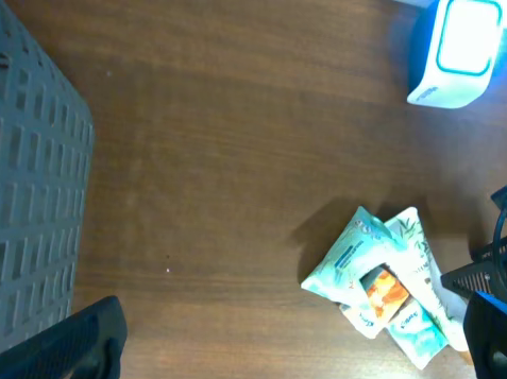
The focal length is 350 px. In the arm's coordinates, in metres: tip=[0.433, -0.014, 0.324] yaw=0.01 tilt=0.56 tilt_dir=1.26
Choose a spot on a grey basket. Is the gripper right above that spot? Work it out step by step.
Grey basket: pixel (23, 116)
Where the gripper would land: (244, 239)
Gap right in the image: about -0.152 m
Gap up in the image: about 0.091 m
Image right, in the arm's axes = (cos(yaw), sin(yaw)) = (cos(0.01), sin(0.01)) = (1.000, 0.010)
Image up, in the arm's axes = (-sin(yaw), cos(yaw)) = (-0.010, 1.000)
Move = gap right * image right + gap up * image up = -0.152 * (1.000, 0.010) + 0.091 * (-0.010, 1.000) = (-0.153, 0.089) m
Goal = tip + move = (0.433, -0.014) + (-0.153, 0.089) = (0.280, 0.075) m
Distance to move = sqrt((-0.153)^2 + 0.089^2) = 0.177 m
Lined up (within 0.02 m)? 0.177 >= 0.02, so no
